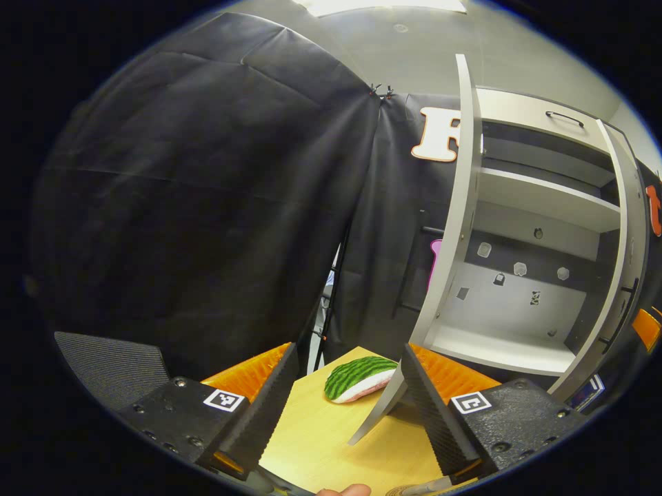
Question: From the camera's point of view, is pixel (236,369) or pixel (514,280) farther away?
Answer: pixel (514,280)

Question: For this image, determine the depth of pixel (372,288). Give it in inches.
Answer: 27.9 inches

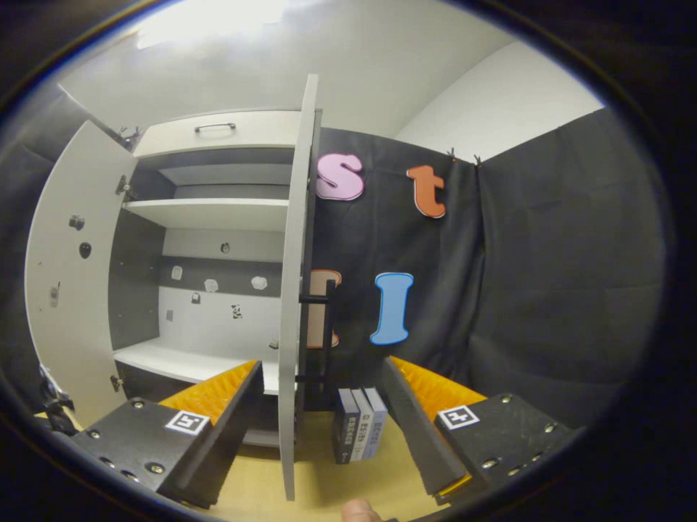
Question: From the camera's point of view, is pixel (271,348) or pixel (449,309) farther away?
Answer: pixel (449,309)

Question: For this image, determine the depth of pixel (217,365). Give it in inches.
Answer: 20.1 inches

